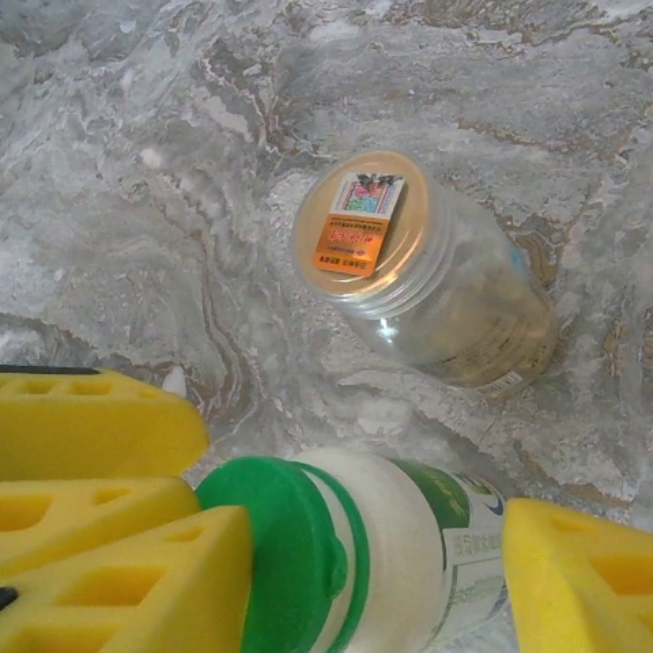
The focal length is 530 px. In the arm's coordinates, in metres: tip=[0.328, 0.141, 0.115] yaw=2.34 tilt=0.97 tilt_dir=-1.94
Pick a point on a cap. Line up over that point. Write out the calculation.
Cap: pixel (283, 543)
Going straight down, the gripper lands at: (434, 531)
Error right in the picture ≈ -0.014 m
Error up in the picture ≈ -0.002 m
Picture right, in the arm's axes = (cos(yaw), sin(yaw)) = (cos(2.34), sin(2.34)) = (-0.696, 0.718)
Picture up, in the arm's axes = (-sin(yaw), cos(yaw)) = (-0.718, -0.696)
Move = error right × picture right + error up × picture up = -0.014 × (-0.696, 0.718) + (-0.002) × (-0.718, -0.696) = (0.011, -0.009) m
New position = tip + move = (0.328, 0.141) + (0.011, -0.009) = (0.339, 0.132) m
Distance to move = √(0.011² + (-0.009)²) = 0.014 m
Lined up before moving (within 0.02 m)? 0.014 < 0.02, so yes
